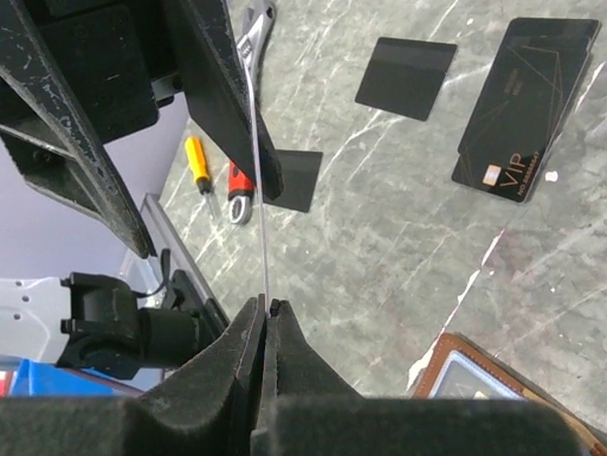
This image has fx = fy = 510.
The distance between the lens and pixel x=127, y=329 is 47 centimeters.
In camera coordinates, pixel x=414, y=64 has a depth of 38 centimeters.
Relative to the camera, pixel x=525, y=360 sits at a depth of 27 centimeters.
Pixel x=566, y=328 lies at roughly 26 centimeters from the camera.
